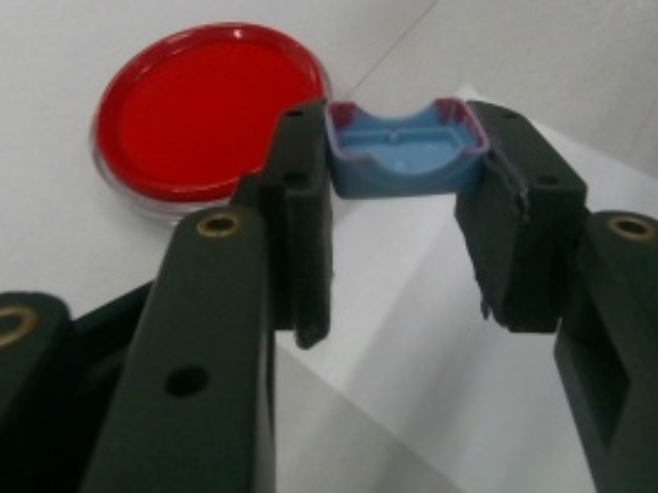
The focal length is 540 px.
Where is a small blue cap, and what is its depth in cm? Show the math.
Position in the image: (405, 149)
Endpoints: (334, 151), (489, 146)
Span in pixels = √((489 - 334)² + (151 - 146)²) = 155 px
Real span ≈ 2.3 cm
Depth = focal length × real span / span in pixels = 540 × 2.3 / 155 = 8.0 cm
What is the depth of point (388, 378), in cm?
13.8
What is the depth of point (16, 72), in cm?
21.2
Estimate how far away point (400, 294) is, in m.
0.150
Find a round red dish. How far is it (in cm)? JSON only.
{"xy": [205, 122], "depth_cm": 17.4}
